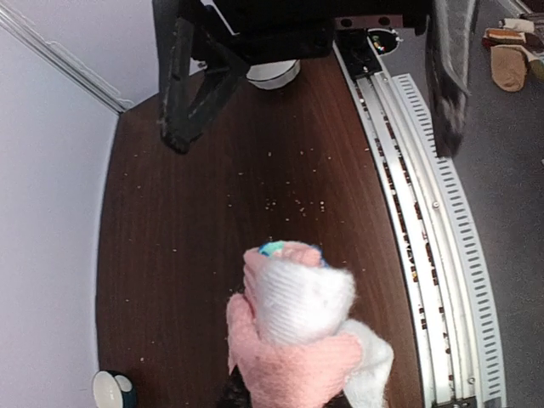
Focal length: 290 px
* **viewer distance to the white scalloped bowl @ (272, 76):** 563 mm.
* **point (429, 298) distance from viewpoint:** 367 mm.
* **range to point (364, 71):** 520 mm.
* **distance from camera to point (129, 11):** 569 mm.
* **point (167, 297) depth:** 532 mm.
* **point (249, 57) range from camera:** 140 mm.
